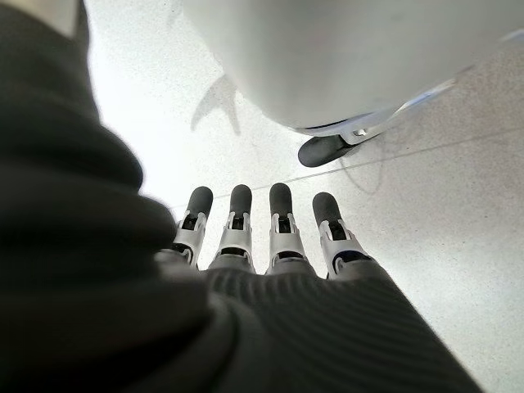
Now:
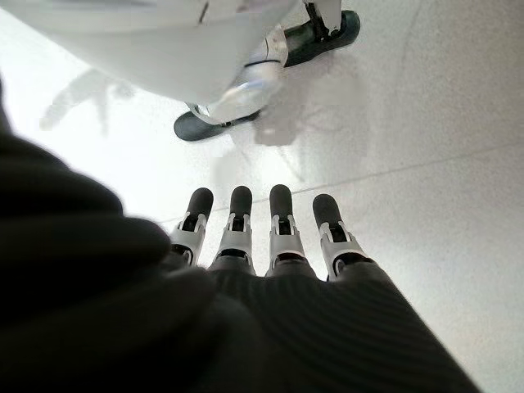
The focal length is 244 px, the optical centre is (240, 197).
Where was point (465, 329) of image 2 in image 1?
[487, 329]
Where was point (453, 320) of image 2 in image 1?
[472, 318]
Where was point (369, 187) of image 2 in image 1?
[374, 172]
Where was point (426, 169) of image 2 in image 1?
[435, 154]
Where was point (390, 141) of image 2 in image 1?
[395, 126]
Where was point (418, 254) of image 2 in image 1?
[430, 243]
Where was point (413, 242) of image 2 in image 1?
[424, 230]
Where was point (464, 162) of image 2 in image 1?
[479, 145]
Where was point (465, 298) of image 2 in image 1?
[486, 294]
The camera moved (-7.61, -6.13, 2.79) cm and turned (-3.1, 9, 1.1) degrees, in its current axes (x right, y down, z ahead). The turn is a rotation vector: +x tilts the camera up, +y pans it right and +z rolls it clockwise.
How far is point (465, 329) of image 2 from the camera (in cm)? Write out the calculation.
Match in image 1: (487, 329)
Lens distortion: too large to triangulate
Depth ≈ 51.0 cm
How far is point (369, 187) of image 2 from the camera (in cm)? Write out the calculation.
Match in image 1: (374, 172)
Lens distortion: small
Corrected for the turn = (374, 172) rotated by (3.1, -9, -1.1) degrees = (328, 159)
Disparity in x = 328 − 369 = -41 px
Pixels from centre = 328 − 240 = 88 px
Depth = (focal length × move right − pixels from centre × move ahead) / disparity = (244 × (-7.61) − 88 × 2.79) / (-41) = (-1856.84 − 245.52) / (-41) = -2102.36 / (-41) = 51.3 cm
